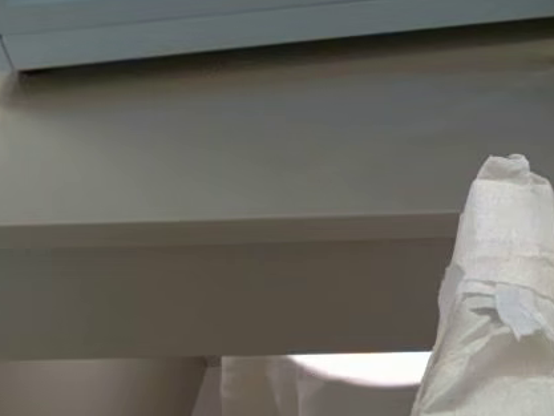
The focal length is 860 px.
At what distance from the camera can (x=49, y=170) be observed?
0.473 metres

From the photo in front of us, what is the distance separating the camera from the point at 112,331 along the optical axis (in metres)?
0.484

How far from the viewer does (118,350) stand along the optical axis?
19.44 inches

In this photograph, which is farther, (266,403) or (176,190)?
(266,403)

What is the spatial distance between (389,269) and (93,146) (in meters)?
0.169

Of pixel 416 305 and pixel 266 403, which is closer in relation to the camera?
pixel 416 305

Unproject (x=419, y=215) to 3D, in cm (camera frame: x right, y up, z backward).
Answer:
(6.5, -0.4, -39.7)

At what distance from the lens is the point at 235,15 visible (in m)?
0.508

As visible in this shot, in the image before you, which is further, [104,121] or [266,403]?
[266,403]

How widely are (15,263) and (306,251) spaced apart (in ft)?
0.465

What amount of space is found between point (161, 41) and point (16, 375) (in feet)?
0.900

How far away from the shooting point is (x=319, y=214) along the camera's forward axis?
409 mm

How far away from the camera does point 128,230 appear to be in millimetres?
433

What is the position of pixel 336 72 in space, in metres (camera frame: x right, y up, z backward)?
(0.036, 0.077, -0.507)

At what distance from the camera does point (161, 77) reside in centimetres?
53.1

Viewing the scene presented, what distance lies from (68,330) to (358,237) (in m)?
0.172

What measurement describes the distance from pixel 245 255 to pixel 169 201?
43mm

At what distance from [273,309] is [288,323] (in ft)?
0.044

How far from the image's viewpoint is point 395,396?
646 mm

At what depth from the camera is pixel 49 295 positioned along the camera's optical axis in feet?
1.550

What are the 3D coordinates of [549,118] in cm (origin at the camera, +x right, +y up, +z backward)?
(14.1, 4.7, -43.9)
